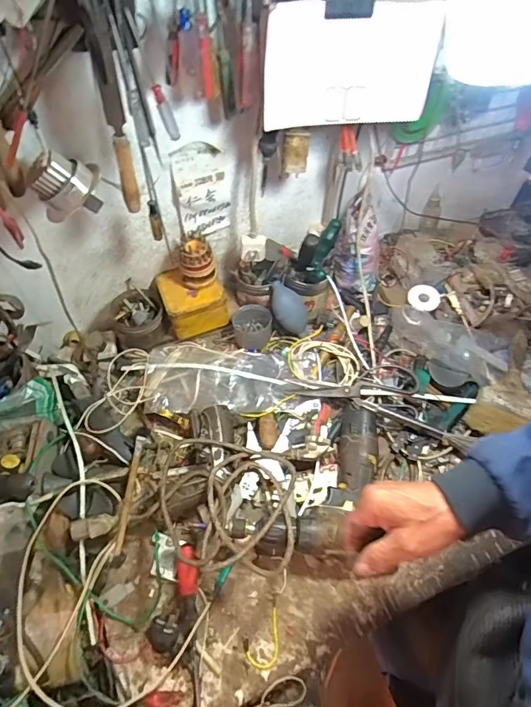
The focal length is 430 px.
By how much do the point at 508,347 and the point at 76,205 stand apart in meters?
0.70

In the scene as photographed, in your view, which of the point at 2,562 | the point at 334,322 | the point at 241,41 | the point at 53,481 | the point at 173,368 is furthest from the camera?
the point at 334,322

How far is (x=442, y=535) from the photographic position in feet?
1.27

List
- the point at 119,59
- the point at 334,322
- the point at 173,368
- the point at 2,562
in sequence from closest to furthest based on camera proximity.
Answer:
the point at 119,59 → the point at 2,562 → the point at 173,368 → the point at 334,322

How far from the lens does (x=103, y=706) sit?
1.648ft

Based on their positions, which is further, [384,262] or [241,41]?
[384,262]

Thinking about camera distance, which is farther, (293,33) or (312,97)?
(312,97)

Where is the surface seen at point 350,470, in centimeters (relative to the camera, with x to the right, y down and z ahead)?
(11.7, 15.9, 59.7)

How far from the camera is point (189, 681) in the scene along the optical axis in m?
0.52

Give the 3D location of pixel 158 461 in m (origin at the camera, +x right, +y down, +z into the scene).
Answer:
(-0.157, 0.160, 0.652)

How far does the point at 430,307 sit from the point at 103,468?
0.58 metres

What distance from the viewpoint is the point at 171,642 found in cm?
50.8

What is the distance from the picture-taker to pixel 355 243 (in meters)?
0.72

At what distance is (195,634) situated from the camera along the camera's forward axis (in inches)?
21.12

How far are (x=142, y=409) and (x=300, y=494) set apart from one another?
11.11 inches

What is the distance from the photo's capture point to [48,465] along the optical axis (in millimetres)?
610

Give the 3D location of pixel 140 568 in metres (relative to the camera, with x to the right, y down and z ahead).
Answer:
(-0.161, 0.278, 0.576)

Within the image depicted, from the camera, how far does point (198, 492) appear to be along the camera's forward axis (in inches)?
23.01

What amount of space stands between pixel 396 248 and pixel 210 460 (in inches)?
20.32

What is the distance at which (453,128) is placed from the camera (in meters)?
0.72

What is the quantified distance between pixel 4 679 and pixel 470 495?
22.14 inches

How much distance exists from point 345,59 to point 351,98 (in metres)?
0.09

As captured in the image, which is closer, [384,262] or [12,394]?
[12,394]
